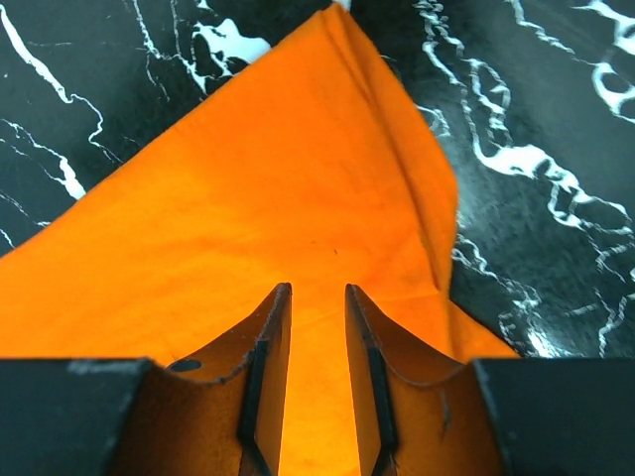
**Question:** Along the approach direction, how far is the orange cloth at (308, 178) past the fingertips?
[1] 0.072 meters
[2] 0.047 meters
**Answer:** 1

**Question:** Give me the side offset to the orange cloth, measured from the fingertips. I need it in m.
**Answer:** 0.005 meters to the left.

